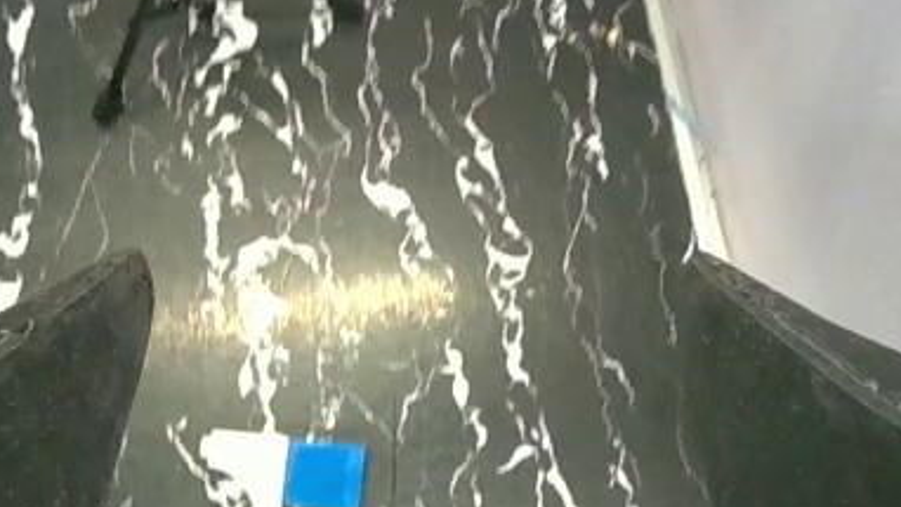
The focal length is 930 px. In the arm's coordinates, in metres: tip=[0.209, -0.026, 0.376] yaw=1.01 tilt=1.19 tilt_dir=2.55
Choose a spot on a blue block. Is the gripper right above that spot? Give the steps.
Blue block: at (326, 475)
Where the gripper would land: (359, 403)
Error right in the picture: about -0.016 m
Error up in the picture: about -0.037 m
Picture right, in the arm's axes = (cos(yaw), sin(yaw)) = (cos(1.01), sin(1.01)) = (0.532, 0.847)
Picture up, in the arm's axes = (-sin(yaw), cos(yaw)) = (-0.847, 0.532)
Move = error right * picture right + error up * picture up = -0.016 * (0.532, 0.847) + (-0.037) * (-0.847, 0.532) = (0.023, -0.033) m
New position = tip + move = (0.209, -0.026) + (0.023, -0.033) = (0.232, -0.059) m
Length of the move = sqrt(0.023^2 + (-0.033)^2) = 0.040 m
Lined up (within 0.02 m)? 0.040 >= 0.02, so no
